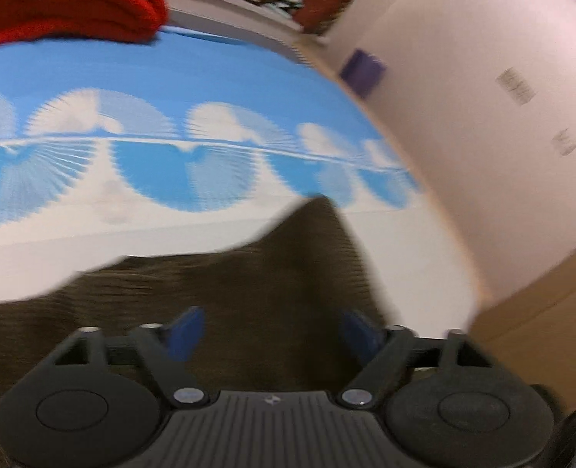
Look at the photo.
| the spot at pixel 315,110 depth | 0.80m |
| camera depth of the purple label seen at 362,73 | 1.27m |
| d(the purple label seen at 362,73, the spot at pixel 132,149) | 1.30m |
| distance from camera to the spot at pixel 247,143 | 0.52m |
